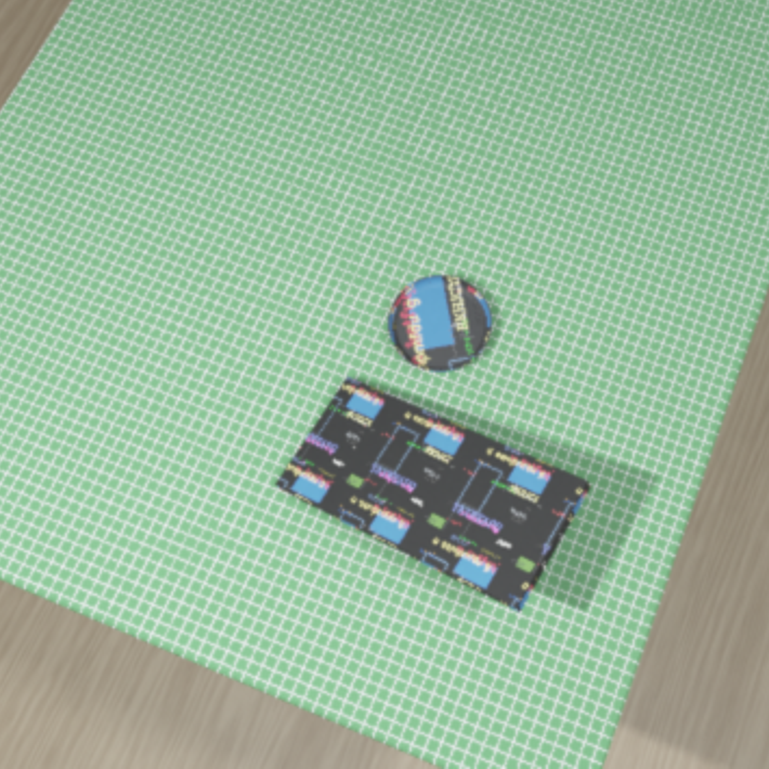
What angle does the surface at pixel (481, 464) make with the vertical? around 70 degrees
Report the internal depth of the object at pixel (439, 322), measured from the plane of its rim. around 0.9 cm
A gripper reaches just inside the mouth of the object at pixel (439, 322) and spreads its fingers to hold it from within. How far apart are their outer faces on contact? around 7.5 cm
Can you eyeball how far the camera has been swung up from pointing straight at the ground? around 20 degrees
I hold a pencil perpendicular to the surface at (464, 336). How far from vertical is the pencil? around 0 degrees
